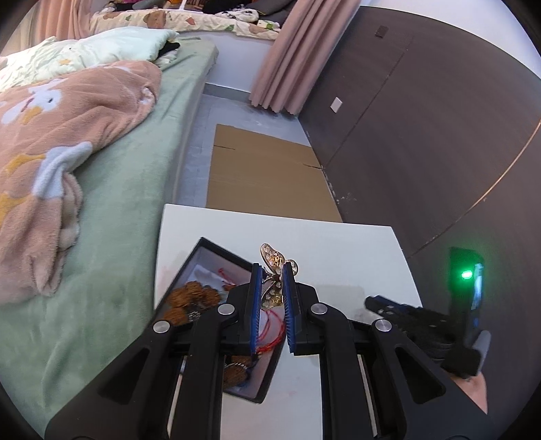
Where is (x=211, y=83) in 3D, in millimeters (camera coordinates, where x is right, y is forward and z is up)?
(-461, 1354, 1067)

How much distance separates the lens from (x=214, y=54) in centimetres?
93.6

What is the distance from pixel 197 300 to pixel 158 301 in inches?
2.53

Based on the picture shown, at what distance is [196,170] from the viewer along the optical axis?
3.040 ft

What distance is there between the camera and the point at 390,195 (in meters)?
0.82

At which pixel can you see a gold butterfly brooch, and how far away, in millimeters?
[274, 260], 138 millimeters

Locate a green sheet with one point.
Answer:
(116, 216)

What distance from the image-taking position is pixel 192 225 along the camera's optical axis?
0.25 meters

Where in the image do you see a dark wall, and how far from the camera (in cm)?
(424,116), 62.6 cm

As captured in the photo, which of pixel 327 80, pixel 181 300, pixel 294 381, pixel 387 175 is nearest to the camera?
pixel 181 300

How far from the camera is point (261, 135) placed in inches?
51.52

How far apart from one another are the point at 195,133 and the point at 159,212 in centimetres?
98.8

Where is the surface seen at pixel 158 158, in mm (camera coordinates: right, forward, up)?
(-189, 308, 104)

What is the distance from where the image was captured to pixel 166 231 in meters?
0.23

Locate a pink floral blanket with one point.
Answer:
[65,134]

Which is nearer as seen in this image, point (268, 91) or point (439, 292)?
point (439, 292)

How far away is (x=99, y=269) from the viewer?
0.568ft

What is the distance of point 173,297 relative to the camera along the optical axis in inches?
5.66

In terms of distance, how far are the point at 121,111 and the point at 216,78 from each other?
53.52 inches

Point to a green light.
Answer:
(467, 275)

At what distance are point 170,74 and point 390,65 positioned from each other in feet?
3.44

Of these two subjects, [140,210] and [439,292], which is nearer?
[140,210]

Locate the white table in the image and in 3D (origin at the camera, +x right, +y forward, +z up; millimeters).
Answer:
(338, 243), at (113, 335, -39)
